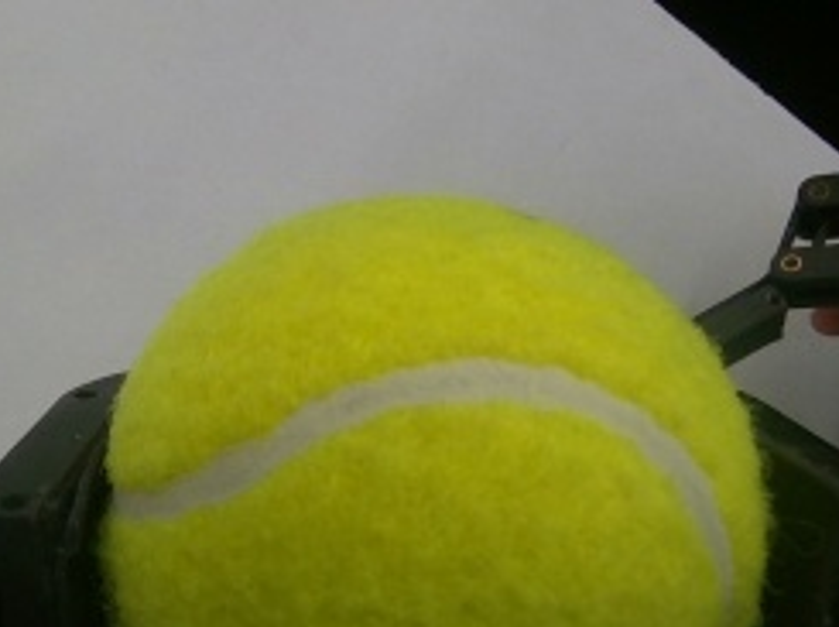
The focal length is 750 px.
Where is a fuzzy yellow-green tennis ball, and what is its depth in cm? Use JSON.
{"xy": [436, 529], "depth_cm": 5.8}
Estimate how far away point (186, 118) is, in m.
0.231
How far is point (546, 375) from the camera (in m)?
0.060
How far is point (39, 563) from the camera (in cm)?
7.1
